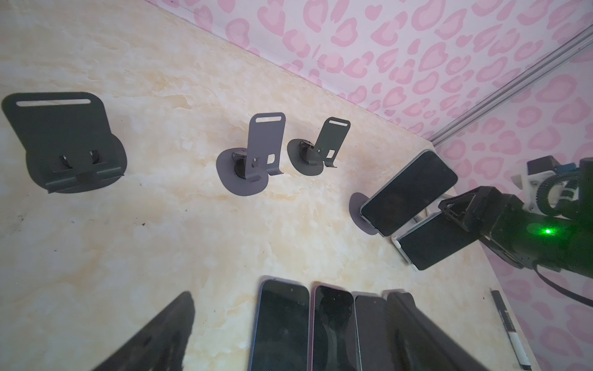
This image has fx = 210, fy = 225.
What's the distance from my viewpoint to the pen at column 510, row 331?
473 millimetres.
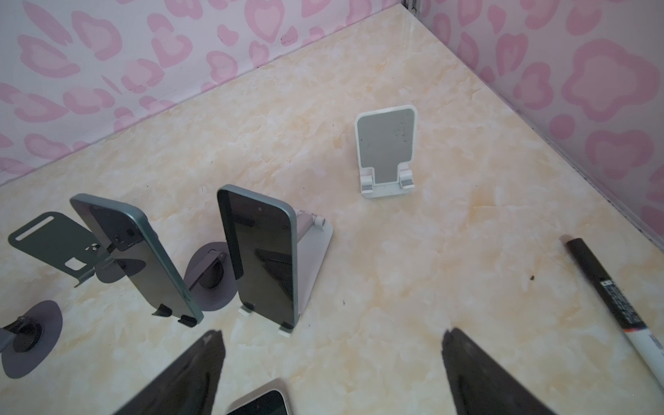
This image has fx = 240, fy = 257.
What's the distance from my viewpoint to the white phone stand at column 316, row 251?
294 millimetres.
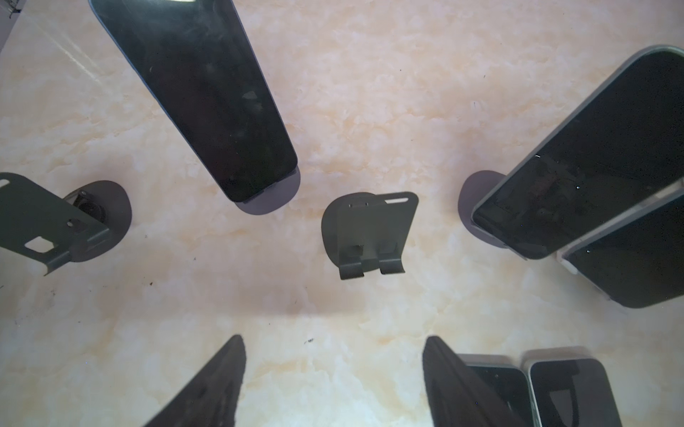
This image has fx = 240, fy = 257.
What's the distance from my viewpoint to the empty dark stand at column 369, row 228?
173 millimetres.
